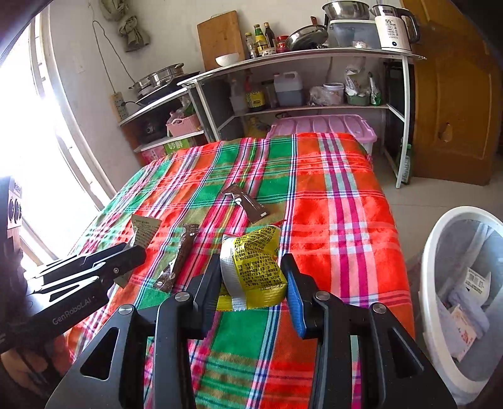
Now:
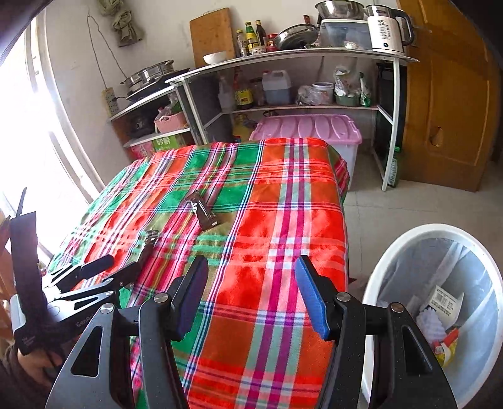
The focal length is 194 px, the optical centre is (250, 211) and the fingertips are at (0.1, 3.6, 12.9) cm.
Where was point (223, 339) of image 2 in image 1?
[297, 337]
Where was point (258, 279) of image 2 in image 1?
[325, 266]
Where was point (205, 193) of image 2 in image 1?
[244, 185]
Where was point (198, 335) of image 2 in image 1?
[266, 336]
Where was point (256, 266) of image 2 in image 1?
[320, 254]
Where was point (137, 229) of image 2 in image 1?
[168, 226]
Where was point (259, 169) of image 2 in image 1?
[298, 161]
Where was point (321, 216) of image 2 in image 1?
[370, 202]
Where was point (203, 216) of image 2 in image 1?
[249, 208]
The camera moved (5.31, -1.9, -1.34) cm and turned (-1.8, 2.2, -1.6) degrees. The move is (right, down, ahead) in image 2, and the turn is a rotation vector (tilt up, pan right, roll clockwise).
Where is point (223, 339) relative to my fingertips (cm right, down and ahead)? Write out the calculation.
In image 1: (297, 337)
Lens distortion: too large to triangulate
Estimated depth ≈ 14.3 cm
Right of the camera ≈ -2.4 cm
Down from the camera ≈ 11.3 cm
From the fingertips = (right, down, depth) - fingertips = (-2.4, 11.3, 14.3) - (0.1, 3.6, 12.9) = (-2.5, 7.7, 1.4) cm
Between the fingers? no
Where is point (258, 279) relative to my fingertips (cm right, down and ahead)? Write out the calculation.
In image 1: (325, 266)
Lens distortion: too large to triangulate
Estimated depth ≈ 17.9 cm
Right of the camera ≈ 0.8 cm
Down from the camera ≈ 6.5 cm
From the fingertips = (right, down, depth) - fingertips = (0.8, 6.5, 17.9) - (0.1, 3.6, 12.9) = (0.7, 2.9, 5.0) cm
Between the fingers? no
